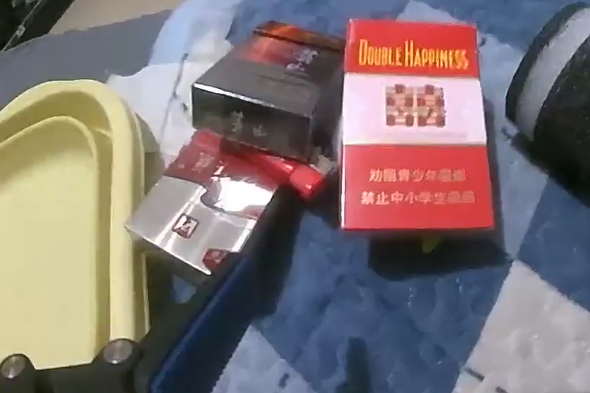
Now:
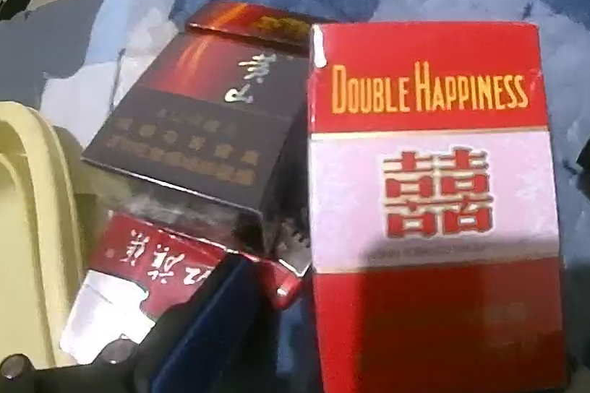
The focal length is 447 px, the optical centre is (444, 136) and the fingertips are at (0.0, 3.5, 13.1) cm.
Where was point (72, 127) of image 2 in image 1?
[136, 106]
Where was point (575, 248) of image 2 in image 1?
[511, 182]
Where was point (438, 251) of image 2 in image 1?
[414, 136]
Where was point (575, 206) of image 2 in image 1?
[510, 157]
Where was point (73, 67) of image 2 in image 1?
[136, 67]
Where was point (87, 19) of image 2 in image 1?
[150, 34]
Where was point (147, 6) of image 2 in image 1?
[206, 28]
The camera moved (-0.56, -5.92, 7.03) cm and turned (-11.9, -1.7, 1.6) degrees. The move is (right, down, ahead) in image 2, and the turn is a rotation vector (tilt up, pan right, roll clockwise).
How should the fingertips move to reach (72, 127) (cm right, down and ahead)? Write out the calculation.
In image 1: (136, 106)
Lens distortion: large, but it has little effect on this depth
Corrected for the turn = (136, 106) rotated by (11.9, 1.7, -1.6) degrees = (143, 20)
Shift in y = 20 - 127 = -107 px
Pixels from centre = 20 - 136 = -116 px
Depth = (focal length · move down - pixels from centre · move ahead) / shift = (447 · (-5.92) - (-116) · 7.03) / (-107) = (-2646.24 - (-815.48)) / (-107) = -1830.76 / (-107) = 17.1 cm
Right of the camera ≈ -19.2 cm
Down from the camera ≈ -0.4 cm
Offset = (right, down, depth) - fingertips = (-19.2, -0.4, 17.1) - (0.0, 3.5, 13.1) = (-19.2, -3.9, 4.0) cm
If I closed now, would that point be between the fingertips? no
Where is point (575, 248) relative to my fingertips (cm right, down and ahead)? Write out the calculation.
In image 1: (511, 182)
Lens distortion: small
Corrected for the turn = (511, 182) rotated by (11.9, 1.7, -1.6) degrees = (525, 87)
Shift in y = 87 - 248 = -161 px
Pixels from centre = 87 - 136 = -49 px
Depth = (focal length · move down - pixels from centre · move ahead) / shift = (447 · (-5.92) - (-49) · 7.03) / (-161) = (-2646.24 - (-344.47)) / (-161) = -2301.77 / (-161) = 14.3 cm
Right of the camera ≈ 4.4 cm
Down from the camera ≈ 3.8 cm
Offset = (right, down, depth) - fingertips = (4.4, 3.8, 14.3) - (0.0, 3.5, 13.1) = (4.4, 0.3, 1.2) cm
If I closed now, would that point be between the fingertips? maybe
